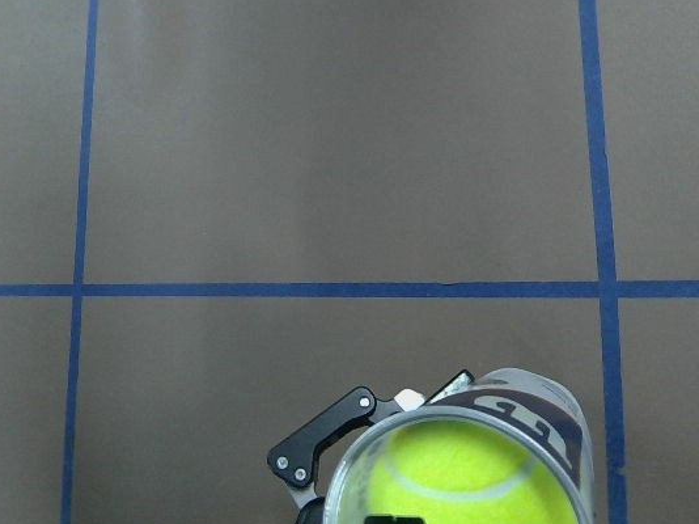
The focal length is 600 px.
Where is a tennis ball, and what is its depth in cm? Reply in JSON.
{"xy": [457, 474], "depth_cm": 19.5}
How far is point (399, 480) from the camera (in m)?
0.202
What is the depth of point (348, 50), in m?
0.435
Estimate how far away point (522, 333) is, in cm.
37.1
